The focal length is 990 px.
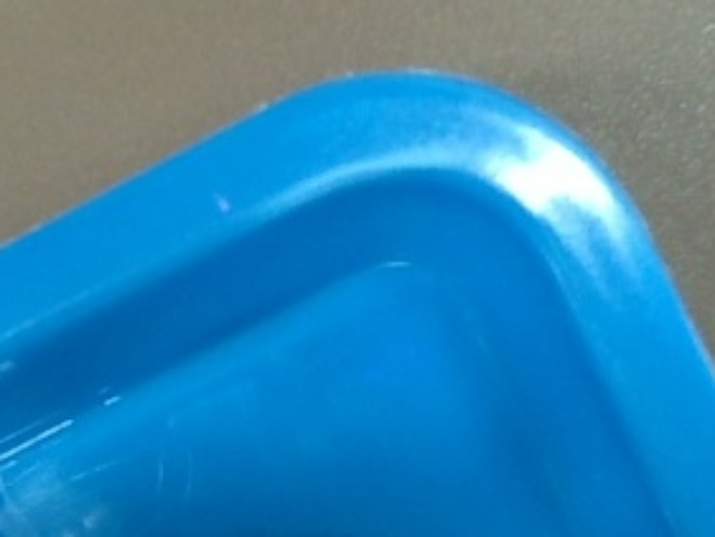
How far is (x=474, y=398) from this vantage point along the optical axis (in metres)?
0.160

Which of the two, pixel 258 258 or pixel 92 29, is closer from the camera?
pixel 258 258

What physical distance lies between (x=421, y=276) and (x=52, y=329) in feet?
0.193

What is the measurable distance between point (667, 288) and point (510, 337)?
1.24 inches

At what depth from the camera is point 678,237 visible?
162 millimetres

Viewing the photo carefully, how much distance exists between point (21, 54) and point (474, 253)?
8.5cm

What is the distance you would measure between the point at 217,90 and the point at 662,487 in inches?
3.77

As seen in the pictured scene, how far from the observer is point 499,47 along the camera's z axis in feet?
0.546

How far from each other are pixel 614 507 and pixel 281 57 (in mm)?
90

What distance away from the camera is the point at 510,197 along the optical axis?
0.435 ft

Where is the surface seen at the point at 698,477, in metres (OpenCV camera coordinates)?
(0.045, 0.028, 0.128)

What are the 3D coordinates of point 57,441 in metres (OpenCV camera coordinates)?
(-0.051, 0.029, 0.164)

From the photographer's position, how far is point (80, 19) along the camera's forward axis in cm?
17.2

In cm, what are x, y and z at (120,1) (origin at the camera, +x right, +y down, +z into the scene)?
(-4.0, -4.5, 17.2)

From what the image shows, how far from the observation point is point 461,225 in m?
0.144

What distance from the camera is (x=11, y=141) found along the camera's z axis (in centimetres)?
17.2

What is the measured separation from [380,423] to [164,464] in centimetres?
3.7

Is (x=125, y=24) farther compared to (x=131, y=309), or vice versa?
(x=125, y=24)

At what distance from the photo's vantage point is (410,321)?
0.162m

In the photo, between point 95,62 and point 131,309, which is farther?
point 95,62

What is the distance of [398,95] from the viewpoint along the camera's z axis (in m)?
0.134
